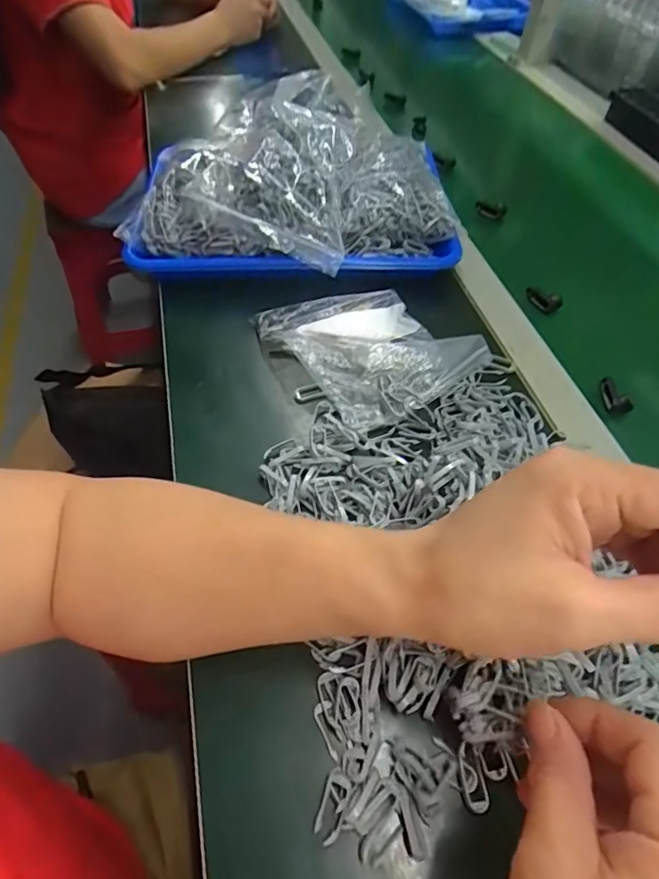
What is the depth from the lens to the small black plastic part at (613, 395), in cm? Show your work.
Edges: (600, 380), (629, 412)
Actual size across the view ≈ 3.7 cm
Apparent size = √((629 − 600)² + (412 − 380)²) = 43 px
Focal length ≈ 510 px
Distance = focal length × actual size ÷ apparent size = 510 × 3.7 ÷ 43 = 43.9 cm
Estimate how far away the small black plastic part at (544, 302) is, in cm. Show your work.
Edges: (525, 293), (562, 306)
Actual size across the view ≈ 3.9 cm
Apparent size = √((562 − 525)² + (306 − 293)²) = 39 px
Distance = focal length × actual size ÷ apparent size = 510 × 3.9 ÷ 39 = 51.0 cm
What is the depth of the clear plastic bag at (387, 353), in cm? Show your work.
Edges: (263, 348), (488, 348)
Actual size across the view ≈ 19.7 cm
Apparent size = 488 − 263 = 225 px
Distance = focal length × actual size ÷ apparent size = 510 × 19.7 ÷ 225 = 44.7 cm
